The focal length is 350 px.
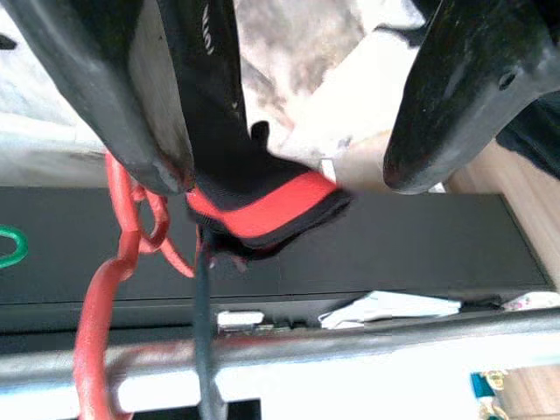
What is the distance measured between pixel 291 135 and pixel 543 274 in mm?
832

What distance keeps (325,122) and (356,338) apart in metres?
1.03

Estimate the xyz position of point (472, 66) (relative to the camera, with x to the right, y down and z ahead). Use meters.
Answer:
(0.035, -0.026, 0.062)

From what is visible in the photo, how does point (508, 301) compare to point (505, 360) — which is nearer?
point (505, 360)

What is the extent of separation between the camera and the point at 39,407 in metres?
0.09

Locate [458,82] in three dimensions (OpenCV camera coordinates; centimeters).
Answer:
(3.4, -2.5, 6.5)

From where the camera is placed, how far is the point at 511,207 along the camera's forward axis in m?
1.08

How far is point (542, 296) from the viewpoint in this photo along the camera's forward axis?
3.049 feet

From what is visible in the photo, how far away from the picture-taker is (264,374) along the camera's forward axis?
0.330ft

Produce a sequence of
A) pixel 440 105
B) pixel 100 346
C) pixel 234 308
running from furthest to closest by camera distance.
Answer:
pixel 234 308 > pixel 100 346 > pixel 440 105

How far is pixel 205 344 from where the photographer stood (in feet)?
0.33

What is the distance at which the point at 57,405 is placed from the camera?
9.5 cm

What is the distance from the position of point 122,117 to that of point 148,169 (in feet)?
0.06

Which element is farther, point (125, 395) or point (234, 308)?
point (234, 308)

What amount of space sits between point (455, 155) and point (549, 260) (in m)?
1.16

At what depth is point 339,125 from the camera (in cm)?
108.7

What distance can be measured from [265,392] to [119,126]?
82mm

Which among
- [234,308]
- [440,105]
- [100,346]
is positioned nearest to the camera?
[440,105]

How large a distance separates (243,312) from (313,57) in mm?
669

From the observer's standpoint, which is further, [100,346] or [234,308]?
[234,308]

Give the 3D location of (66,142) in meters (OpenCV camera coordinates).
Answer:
(-0.652, -0.219, 1.065)

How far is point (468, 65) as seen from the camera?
0.06 meters

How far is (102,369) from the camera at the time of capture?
95 millimetres
